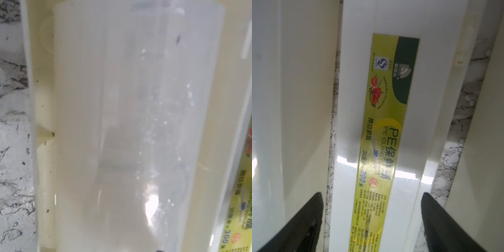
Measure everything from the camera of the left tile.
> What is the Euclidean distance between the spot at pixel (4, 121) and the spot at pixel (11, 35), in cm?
approx. 4.1 centimeters
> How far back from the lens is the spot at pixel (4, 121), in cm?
approx. 11.4 centimeters
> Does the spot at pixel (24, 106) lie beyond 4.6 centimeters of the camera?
yes
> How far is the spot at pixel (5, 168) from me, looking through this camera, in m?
approx. 0.123 meters
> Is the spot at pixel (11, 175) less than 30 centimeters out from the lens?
yes
